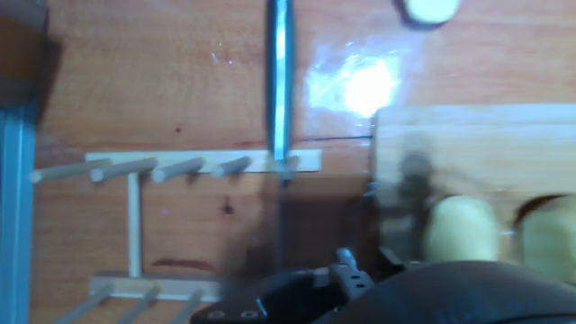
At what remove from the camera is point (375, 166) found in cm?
35.6

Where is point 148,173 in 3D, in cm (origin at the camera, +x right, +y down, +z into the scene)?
(-13.8, 0.9, 38.6)

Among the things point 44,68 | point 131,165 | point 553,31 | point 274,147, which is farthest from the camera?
point 44,68

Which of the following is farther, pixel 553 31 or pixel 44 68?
pixel 44 68

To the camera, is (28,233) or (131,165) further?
(28,233)

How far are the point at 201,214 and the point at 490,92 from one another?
28.3 cm

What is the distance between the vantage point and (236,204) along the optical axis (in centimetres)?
38.3

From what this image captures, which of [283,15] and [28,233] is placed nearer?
[283,15]

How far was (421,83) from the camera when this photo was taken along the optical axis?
1.182ft

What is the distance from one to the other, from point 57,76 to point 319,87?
24.8 centimetres

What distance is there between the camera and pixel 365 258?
0.379m

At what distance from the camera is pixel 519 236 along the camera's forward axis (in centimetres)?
32.4

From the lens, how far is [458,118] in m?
0.345

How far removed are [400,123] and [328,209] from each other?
10.0 centimetres

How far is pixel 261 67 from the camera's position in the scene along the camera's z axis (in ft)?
1.213

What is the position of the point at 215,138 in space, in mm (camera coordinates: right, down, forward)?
(-73, -24, 379)

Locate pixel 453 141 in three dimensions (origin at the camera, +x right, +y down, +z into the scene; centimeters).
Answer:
(13.5, -1.9, 34.7)

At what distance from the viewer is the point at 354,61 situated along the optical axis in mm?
363

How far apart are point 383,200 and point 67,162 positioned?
0.300 m

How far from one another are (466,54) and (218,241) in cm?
28.1

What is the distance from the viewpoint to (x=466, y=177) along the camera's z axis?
1.147 ft

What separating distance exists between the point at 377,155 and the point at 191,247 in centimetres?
19.5

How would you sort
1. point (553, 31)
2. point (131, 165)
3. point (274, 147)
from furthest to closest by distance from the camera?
point (553, 31) > point (131, 165) > point (274, 147)
